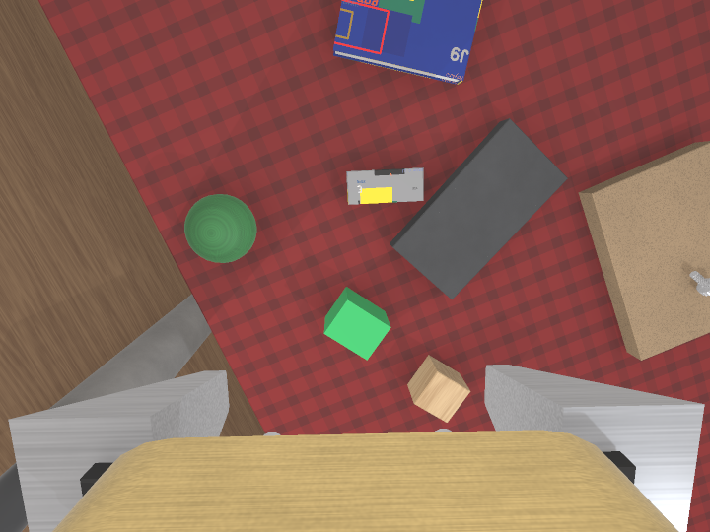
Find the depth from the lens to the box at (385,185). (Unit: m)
0.410 m.
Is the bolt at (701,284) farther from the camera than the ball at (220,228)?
Yes.
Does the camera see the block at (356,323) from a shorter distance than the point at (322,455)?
No.
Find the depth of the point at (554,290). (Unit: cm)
46.4 cm.
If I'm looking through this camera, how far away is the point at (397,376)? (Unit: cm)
47.8 cm.
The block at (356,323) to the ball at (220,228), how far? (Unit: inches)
6.2 in.
